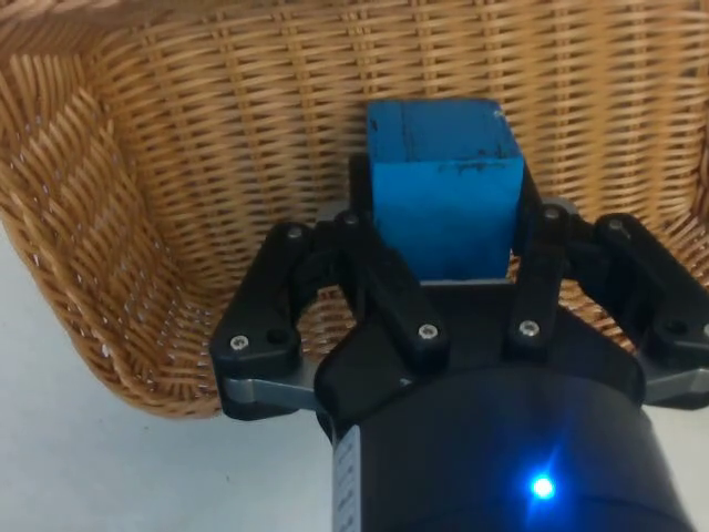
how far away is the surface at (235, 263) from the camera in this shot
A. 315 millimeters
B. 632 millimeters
A. 315 millimeters
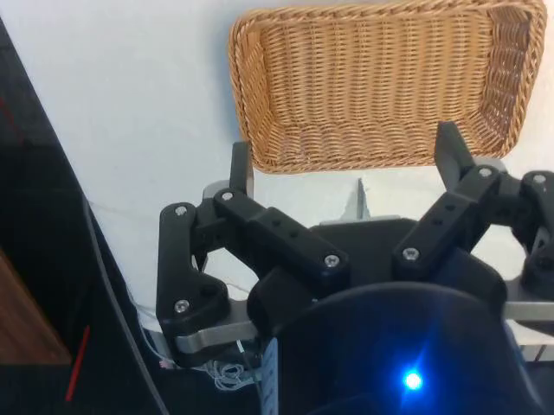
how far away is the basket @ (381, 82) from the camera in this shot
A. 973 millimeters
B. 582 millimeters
B. 582 millimeters
